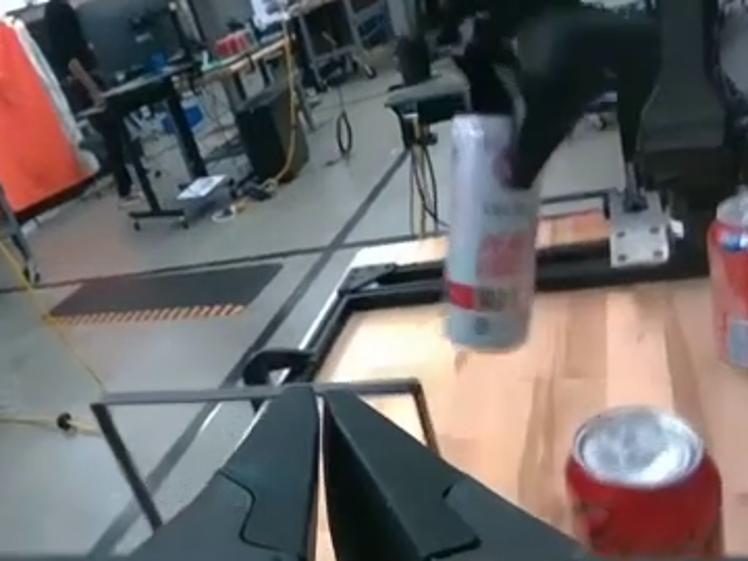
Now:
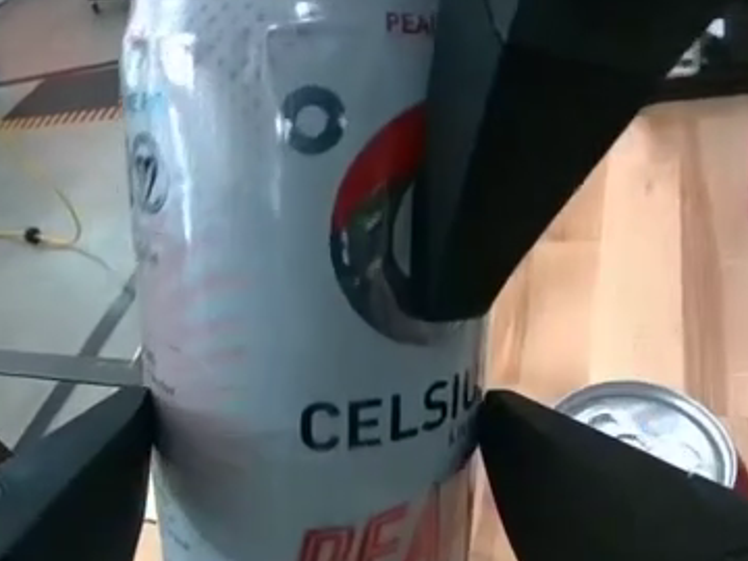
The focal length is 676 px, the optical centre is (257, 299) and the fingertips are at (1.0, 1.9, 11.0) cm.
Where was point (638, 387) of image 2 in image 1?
[631, 411]
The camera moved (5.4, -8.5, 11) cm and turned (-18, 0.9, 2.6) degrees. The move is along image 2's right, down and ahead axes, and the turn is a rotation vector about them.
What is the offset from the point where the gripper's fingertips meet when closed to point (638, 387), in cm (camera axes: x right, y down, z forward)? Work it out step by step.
In image 1: (631, 411)
Lens distortion: small
Corrected for the turn = (631, 411) rotated by (18, -0.9, -2.6) degrees = (618, 180)
Parallax in y = 180 − 387 = -207 px
Pixels from centre = 180 − 299 = -119 px
Depth = (focal length × move down − pixels from centre × move ahead) / parallax = (676 × (-8.5) − (-119) × 11) / (-207) = (-5746 − (-1309)) / (-207) = -4437 / (-207) = 21.4 cm
Right of the camera = (x − centre x) × depth / focal length = (638 − 257) × 21.4 / 676 = 12.1 cm
Down from the camera = (y − centre y) × depth / focal length = (387 − 299) × 21.4 / 676 = 2.8 cm
From the fingertips = (right, down, depth) − fingertips = (12.1, 2.8, 21.4) − (1.0, 1.9, 11.0) = (11.1, 0.9, 10.4) cm
Between the fingers? no
